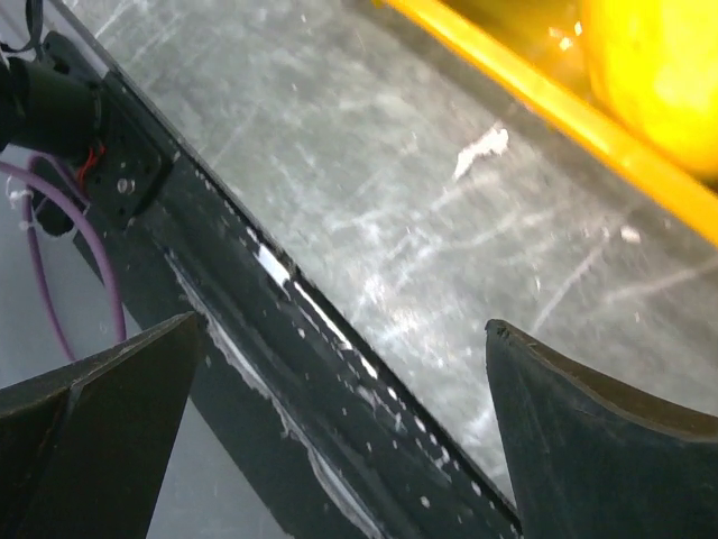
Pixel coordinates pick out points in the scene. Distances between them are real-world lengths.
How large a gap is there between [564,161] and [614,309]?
0.075 m

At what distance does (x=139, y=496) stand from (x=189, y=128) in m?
0.297

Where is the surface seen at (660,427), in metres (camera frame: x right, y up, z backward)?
(0.043, -0.022, -0.069)

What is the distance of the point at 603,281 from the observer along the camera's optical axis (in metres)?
0.228

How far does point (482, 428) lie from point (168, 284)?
0.234 metres

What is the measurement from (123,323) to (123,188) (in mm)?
101

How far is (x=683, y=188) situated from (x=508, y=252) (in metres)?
0.094

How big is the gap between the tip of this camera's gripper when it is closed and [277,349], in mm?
166

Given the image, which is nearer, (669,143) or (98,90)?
(669,143)

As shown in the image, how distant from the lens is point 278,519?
0.299 metres

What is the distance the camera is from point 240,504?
313mm

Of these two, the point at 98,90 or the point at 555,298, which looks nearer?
the point at 555,298

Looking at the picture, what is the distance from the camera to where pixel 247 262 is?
0.322 metres

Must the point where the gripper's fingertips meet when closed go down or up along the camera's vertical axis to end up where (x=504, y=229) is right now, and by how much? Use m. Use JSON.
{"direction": "up", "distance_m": 0.038}

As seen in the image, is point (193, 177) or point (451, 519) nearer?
point (451, 519)

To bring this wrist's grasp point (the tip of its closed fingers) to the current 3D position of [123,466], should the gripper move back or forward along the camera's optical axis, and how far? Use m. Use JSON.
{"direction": "back", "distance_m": 0.045}

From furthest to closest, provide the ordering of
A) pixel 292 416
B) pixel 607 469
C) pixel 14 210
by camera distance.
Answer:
1. pixel 14 210
2. pixel 292 416
3. pixel 607 469

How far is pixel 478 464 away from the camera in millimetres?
249

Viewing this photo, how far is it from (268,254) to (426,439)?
0.486ft

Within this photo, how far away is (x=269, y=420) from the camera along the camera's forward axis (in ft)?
1.000

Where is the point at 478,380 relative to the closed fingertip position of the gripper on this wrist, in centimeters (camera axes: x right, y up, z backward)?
(6.8, -3.9, -10.2)

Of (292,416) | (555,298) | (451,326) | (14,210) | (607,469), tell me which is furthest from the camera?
(14,210)

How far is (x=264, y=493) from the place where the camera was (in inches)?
11.96

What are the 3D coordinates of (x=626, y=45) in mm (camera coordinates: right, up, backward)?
(101, 84, -181)

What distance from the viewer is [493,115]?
25.4 cm

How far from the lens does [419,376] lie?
266 millimetres

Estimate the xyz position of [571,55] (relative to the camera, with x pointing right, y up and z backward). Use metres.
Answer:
(0.103, 0.104, -0.235)
